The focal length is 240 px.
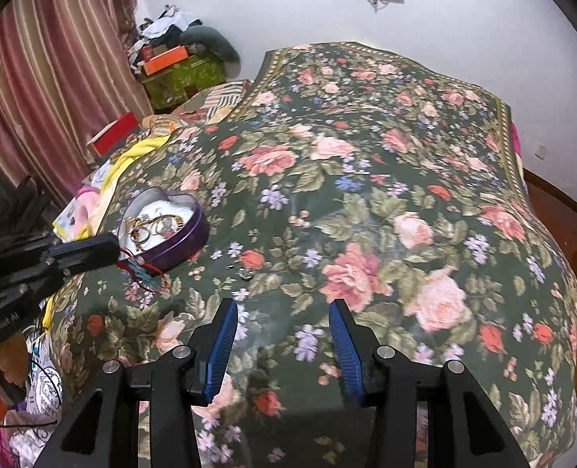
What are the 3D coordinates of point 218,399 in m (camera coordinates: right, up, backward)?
(-0.050, -0.119, -0.141)

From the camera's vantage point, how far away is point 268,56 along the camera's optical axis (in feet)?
1.905

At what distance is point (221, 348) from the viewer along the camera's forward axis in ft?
0.276

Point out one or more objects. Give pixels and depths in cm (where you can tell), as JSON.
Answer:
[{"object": "floral bedspread", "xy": [367, 183], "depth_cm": 21.8}, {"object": "striped curtain", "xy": [51, 64]}, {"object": "heart-shaped purple tin", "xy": [193, 238], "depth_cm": 22.1}, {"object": "red string bracelet", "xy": [146, 273]}]

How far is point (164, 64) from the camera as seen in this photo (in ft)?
3.634

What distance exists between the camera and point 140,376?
0.062m

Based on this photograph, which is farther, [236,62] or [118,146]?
[236,62]

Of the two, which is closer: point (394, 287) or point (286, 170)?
point (394, 287)

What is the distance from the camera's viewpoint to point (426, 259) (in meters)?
0.167

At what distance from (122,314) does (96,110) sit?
184.2cm

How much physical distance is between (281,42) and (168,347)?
66.34 inches

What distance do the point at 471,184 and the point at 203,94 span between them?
118.7cm

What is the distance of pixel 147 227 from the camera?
22.7 centimetres

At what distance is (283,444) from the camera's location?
101 millimetres

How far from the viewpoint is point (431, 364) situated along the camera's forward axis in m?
0.108

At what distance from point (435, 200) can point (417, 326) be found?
0.126m

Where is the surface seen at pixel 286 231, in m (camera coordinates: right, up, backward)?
(-0.002, 0.002, -0.213)

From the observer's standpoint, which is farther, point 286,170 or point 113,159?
point 113,159
